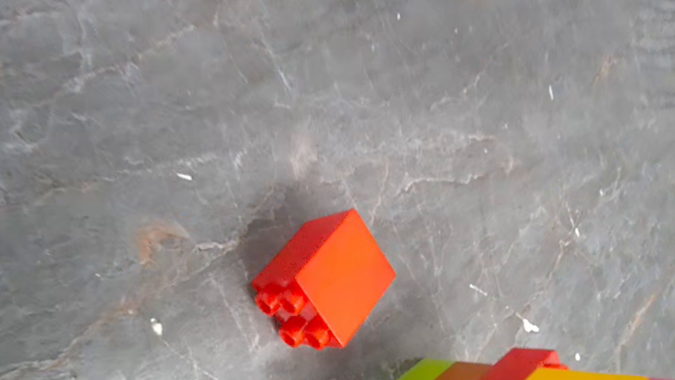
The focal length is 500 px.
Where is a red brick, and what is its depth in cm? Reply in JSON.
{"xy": [323, 283], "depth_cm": 17.7}
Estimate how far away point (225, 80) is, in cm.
19.9
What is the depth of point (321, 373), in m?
0.212
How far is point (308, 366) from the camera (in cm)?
20.9
